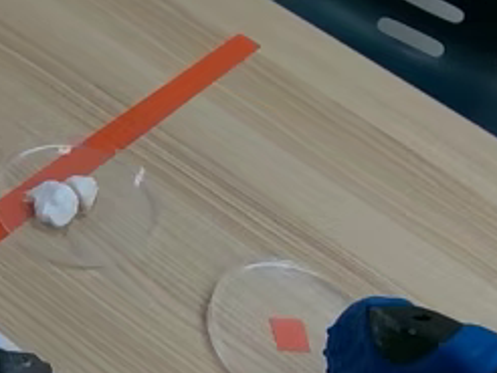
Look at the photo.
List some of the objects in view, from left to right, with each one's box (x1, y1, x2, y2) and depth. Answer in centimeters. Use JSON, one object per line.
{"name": "white rock", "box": [26, 179, 81, 228], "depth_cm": 42.2}
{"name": "white rock", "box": [67, 175, 99, 214], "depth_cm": 44.0}

